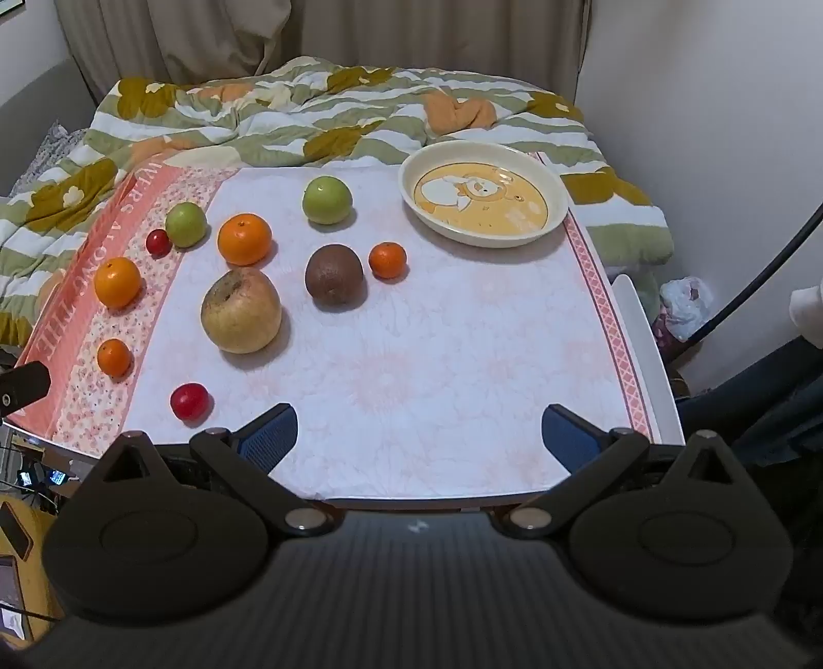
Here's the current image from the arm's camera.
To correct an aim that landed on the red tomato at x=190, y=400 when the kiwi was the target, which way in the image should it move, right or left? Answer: right
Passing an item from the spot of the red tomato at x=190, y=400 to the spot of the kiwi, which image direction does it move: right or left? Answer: right
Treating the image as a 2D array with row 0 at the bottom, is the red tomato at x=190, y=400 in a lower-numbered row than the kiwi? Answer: yes
